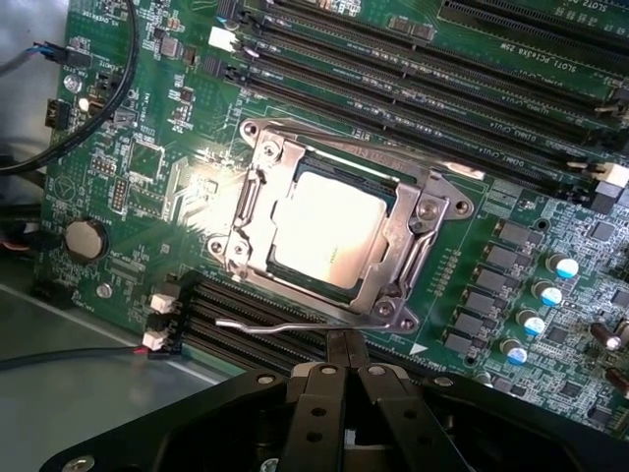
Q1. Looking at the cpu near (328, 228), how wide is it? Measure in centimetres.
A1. 4.3 cm

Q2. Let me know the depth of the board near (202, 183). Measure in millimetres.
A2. 176 mm

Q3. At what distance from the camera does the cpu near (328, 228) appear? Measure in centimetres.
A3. 16.2 cm

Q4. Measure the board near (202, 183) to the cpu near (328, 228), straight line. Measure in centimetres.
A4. 6.2 cm

